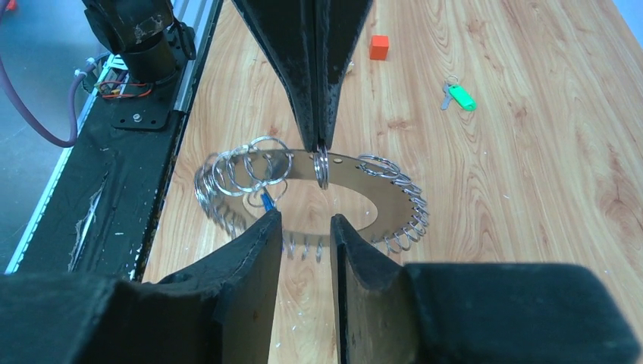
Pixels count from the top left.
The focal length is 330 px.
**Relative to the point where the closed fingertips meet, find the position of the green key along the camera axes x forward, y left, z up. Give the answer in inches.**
(12.6, -8.3, 5.7)

